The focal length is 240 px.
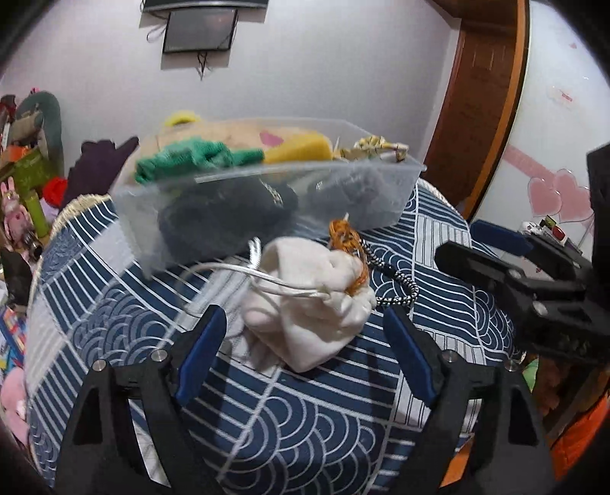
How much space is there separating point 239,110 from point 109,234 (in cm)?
138.6

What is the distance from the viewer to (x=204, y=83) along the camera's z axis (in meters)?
1.044

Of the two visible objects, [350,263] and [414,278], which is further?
[414,278]

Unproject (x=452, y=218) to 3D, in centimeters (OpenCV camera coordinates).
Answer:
(18.4, -3.5, 25.1)

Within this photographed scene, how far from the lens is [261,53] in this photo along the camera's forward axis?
103.8 centimetres

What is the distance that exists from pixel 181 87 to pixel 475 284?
5.061 ft

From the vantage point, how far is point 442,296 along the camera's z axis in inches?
6.97

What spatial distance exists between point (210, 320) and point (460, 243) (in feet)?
0.845

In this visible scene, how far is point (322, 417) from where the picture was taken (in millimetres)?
102

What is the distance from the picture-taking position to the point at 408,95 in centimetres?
156.8

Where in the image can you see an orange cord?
(349, 238)

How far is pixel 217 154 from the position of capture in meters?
0.129

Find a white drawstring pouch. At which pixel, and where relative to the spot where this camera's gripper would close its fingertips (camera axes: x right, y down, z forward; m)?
(317, 305), offset (0.005, -0.009, -0.030)

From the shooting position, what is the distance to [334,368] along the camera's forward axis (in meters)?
0.125

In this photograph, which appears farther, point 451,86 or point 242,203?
point 451,86

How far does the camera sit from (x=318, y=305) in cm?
10.1

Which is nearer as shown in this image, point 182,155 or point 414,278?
point 182,155

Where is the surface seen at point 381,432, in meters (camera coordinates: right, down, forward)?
(0.042, 0.103, 0.094)

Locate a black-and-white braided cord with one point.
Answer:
[412,287]

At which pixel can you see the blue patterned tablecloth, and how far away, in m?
(305, 419), 0.101 m

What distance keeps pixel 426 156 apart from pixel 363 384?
2438 millimetres
